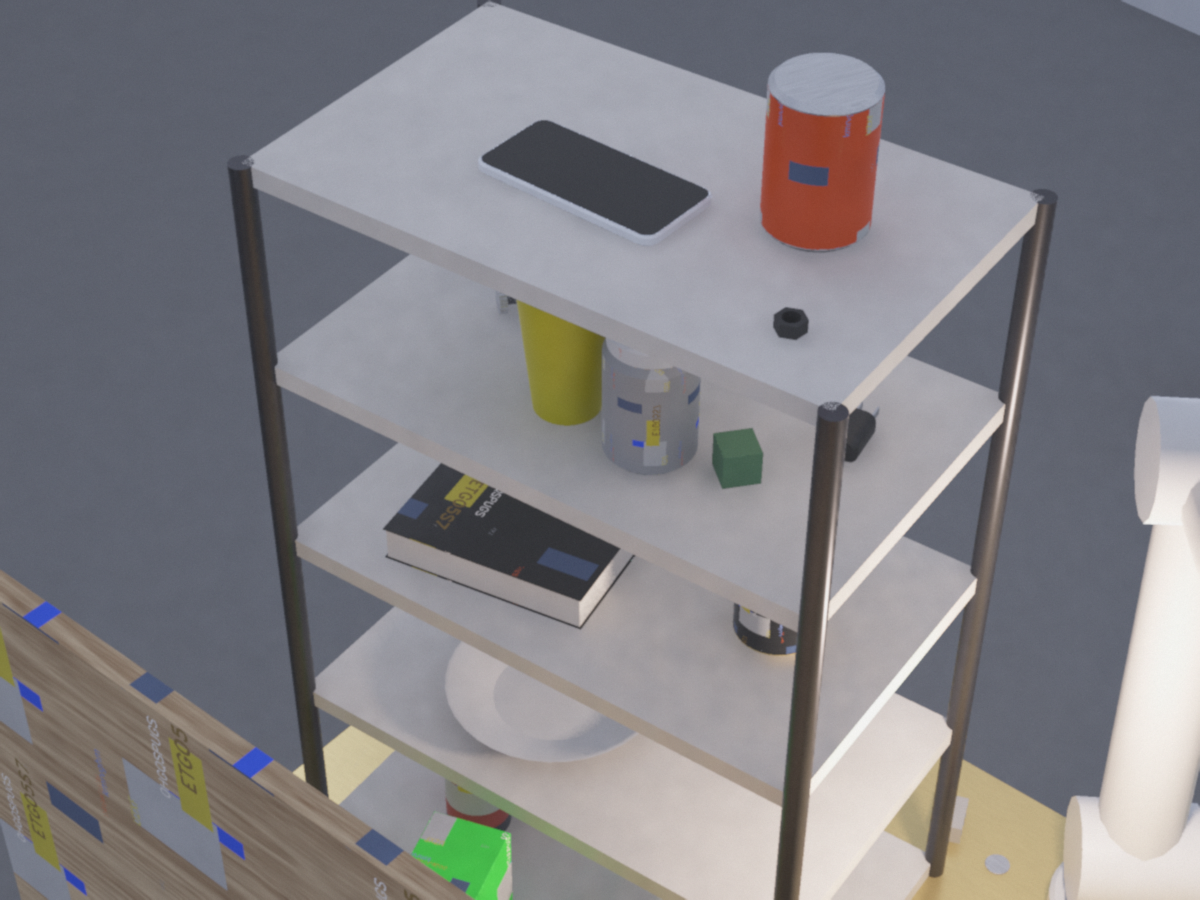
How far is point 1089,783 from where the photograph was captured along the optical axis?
2974mm

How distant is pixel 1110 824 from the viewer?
1.755 metres

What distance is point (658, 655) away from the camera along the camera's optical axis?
159.9cm

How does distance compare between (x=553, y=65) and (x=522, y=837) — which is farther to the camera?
(x=522, y=837)

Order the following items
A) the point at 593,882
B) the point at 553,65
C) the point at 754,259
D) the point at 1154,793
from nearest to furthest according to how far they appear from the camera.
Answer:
the point at 754,259 → the point at 553,65 → the point at 1154,793 → the point at 593,882

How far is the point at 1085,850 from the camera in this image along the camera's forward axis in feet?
5.764

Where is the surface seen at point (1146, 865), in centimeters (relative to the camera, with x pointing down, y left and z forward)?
(34.1, -44.9, 175.4)

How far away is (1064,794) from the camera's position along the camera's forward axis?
2.958 meters

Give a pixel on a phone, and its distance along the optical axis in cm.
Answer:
(596, 182), 144.2 cm

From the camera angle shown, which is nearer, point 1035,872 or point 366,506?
point 366,506

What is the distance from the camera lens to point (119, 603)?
3.239 meters

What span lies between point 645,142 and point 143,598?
6.384 feet

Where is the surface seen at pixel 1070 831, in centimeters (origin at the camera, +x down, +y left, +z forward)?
(32.5, -40.1, 182.0)

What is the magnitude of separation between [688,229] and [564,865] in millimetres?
703

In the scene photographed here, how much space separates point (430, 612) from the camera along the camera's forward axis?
5.371 feet

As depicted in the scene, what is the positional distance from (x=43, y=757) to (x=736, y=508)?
21.52 inches

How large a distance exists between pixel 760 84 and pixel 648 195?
3.061m

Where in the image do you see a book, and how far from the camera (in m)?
[503,548], 1.644 m

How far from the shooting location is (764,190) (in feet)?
4.566
